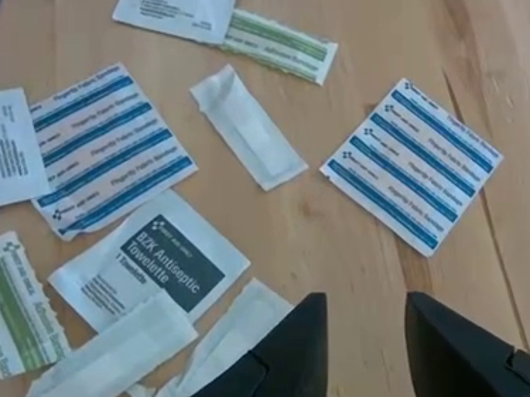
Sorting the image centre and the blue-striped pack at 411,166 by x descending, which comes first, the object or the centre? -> the object
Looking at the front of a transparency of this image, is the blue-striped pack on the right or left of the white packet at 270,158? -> right
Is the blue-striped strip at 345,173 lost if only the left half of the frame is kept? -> yes
